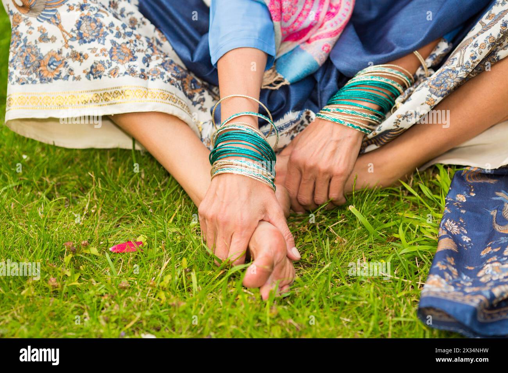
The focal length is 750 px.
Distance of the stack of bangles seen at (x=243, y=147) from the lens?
76.0 centimeters.
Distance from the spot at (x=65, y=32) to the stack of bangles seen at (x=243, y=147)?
24.5 centimeters.
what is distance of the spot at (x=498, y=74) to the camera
80.5 centimeters.
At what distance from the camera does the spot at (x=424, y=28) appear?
84.5 centimeters.
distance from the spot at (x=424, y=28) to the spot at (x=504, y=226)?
24.3 centimeters.
